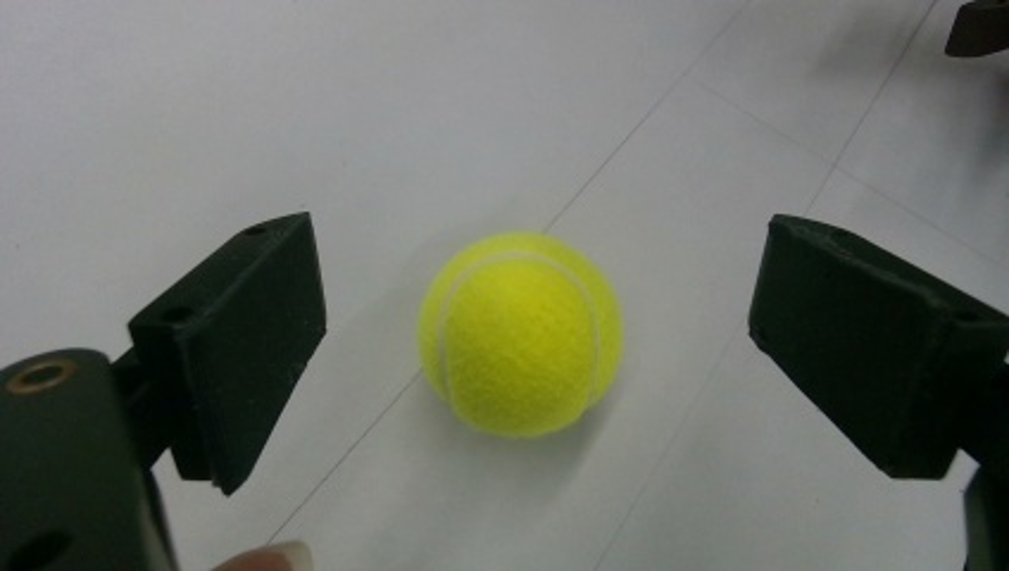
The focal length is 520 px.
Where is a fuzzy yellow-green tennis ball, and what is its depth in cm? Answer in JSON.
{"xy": [519, 312], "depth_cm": 14.4}
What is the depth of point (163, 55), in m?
0.250
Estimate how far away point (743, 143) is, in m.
0.269
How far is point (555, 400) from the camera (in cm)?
14.8
